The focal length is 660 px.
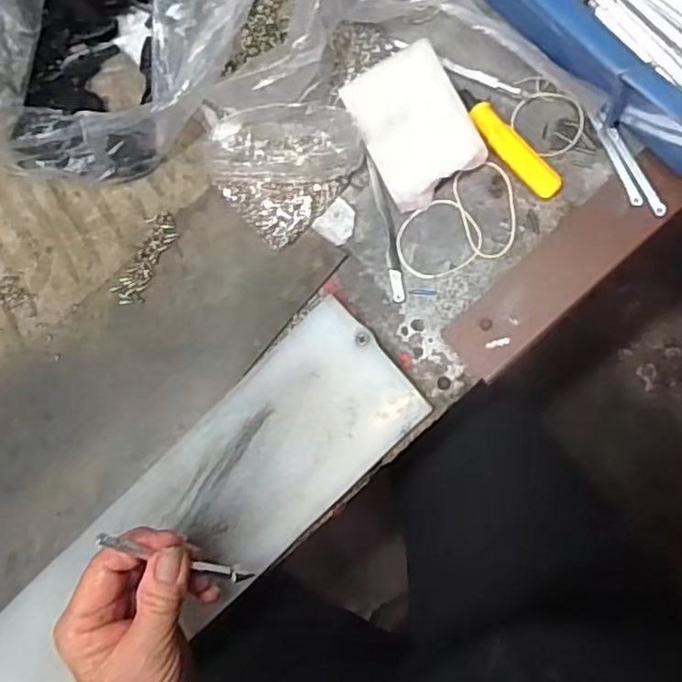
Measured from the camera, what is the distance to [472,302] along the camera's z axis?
389 mm

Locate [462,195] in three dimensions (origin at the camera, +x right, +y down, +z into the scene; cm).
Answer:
(7.3, -8.7, 39.6)

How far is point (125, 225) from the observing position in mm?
440

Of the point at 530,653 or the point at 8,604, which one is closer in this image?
the point at 530,653

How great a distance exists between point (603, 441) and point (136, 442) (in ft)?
2.40

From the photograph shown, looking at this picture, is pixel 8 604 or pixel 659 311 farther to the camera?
pixel 659 311

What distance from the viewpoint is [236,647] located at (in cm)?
52.3

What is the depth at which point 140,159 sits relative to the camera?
42.8 centimetres

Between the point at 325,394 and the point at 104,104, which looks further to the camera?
the point at 104,104

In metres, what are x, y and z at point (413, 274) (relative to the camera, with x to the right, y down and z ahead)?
(0.044, -0.040, 0.397)

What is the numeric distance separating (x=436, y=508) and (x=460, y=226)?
0.732 feet

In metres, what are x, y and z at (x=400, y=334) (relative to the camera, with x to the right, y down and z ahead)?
(0.035, -0.004, 0.394)

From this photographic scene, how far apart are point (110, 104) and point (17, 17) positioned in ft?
0.24

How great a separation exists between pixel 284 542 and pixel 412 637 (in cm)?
16.4

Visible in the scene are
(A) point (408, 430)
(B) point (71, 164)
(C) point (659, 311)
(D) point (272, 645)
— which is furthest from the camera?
(C) point (659, 311)

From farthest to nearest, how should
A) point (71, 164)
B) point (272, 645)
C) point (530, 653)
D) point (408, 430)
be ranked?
point (272, 645) > point (71, 164) > point (408, 430) > point (530, 653)

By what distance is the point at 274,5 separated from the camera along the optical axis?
0.44m

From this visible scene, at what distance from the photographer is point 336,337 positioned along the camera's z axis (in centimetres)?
39.4

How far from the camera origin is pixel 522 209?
38.9cm

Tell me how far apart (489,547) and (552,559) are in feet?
0.15

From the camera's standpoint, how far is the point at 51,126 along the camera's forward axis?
426mm

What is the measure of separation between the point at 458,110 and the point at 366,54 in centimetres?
7.4

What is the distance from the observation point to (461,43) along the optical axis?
0.41 metres
